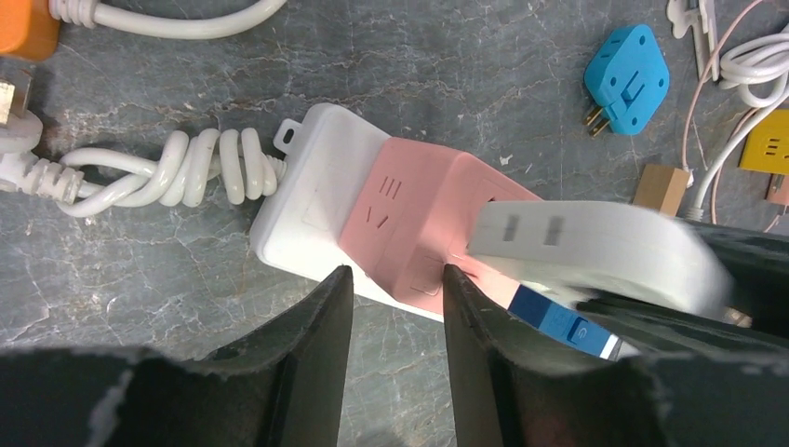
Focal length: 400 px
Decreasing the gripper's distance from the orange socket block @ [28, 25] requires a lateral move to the left.
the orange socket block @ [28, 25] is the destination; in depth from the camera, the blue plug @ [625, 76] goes closer
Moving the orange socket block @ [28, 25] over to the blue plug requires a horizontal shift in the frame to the right.
